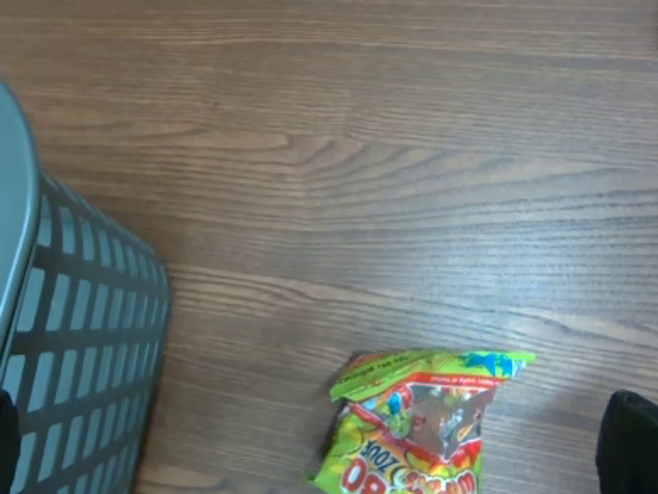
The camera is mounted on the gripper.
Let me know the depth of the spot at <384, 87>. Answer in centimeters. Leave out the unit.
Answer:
47.6
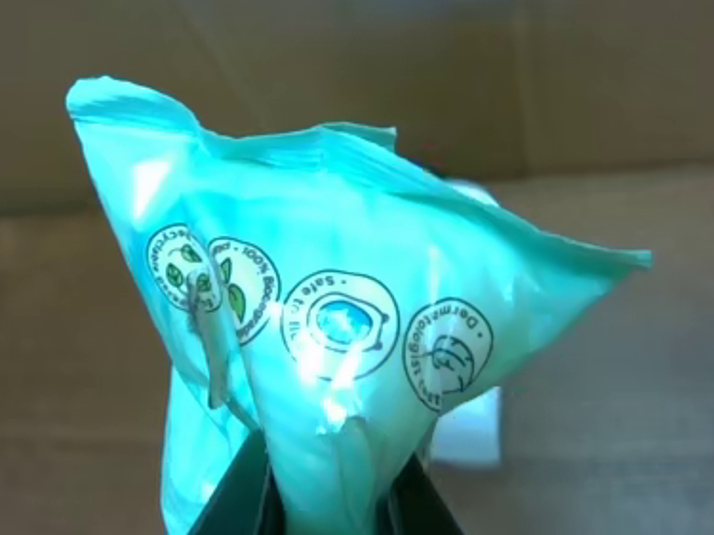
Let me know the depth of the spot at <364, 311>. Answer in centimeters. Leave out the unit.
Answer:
8.4
